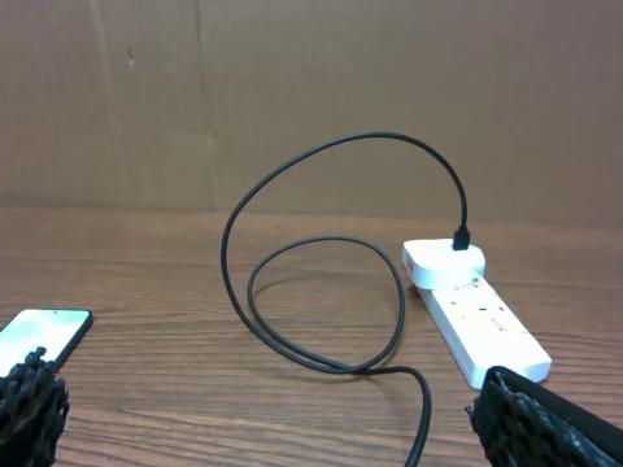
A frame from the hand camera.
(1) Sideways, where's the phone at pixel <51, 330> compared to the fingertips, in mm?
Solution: Measured left/right from the fingertips, the phone at pixel <51, 330> sits 208 mm left.
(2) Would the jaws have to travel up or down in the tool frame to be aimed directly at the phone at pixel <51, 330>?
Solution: In the end effector's frame, the vertical direction toward the phone at pixel <51, 330> is down.
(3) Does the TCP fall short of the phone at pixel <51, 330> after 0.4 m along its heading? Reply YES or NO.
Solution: NO
